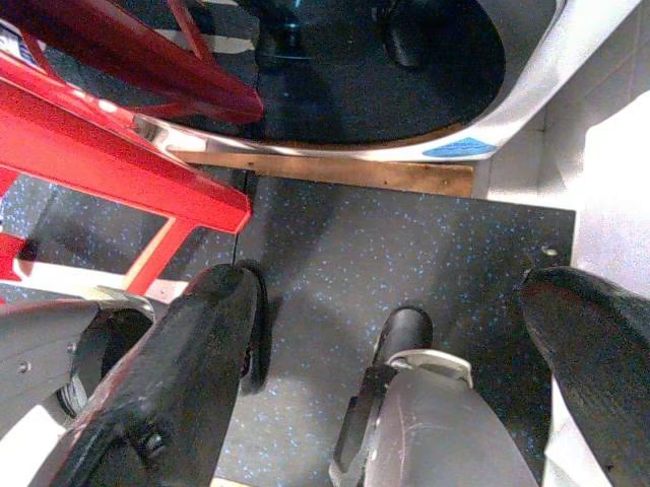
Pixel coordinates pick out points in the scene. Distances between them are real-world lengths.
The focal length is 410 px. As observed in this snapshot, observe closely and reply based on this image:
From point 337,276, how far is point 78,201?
0.469 m

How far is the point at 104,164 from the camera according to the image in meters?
0.400

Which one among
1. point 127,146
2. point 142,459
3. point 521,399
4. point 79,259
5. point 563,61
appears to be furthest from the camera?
point 79,259

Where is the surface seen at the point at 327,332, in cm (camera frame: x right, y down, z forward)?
(0.1, 14.1, 62.0)

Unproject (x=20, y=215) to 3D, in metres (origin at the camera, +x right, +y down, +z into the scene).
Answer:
(-0.545, -0.042, 0.727)

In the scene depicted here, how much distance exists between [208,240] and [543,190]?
57.5 cm

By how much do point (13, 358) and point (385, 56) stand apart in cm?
51.9

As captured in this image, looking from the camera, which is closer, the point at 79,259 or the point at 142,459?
the point at 142,459

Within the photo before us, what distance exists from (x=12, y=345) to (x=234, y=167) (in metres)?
0.537

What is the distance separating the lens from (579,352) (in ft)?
0.260

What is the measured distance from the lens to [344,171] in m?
0.684

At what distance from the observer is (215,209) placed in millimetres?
575

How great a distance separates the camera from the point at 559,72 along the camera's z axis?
328mm

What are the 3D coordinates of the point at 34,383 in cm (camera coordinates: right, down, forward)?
(-16.6, 8.2, 23.2)

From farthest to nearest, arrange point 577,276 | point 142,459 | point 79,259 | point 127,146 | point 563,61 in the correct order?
point 79,259 → point 127,146 → point 563,61 → point 577,276 → point 142,459

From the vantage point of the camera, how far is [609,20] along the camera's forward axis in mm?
258

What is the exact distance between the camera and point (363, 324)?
0.612 metres

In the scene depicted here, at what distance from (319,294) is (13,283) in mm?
567

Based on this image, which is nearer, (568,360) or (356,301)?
(568,360)

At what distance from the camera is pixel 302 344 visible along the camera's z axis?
0.625m

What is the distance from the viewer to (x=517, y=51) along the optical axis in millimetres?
269

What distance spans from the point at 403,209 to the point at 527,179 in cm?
28.4

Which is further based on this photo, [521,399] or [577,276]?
[521,399]
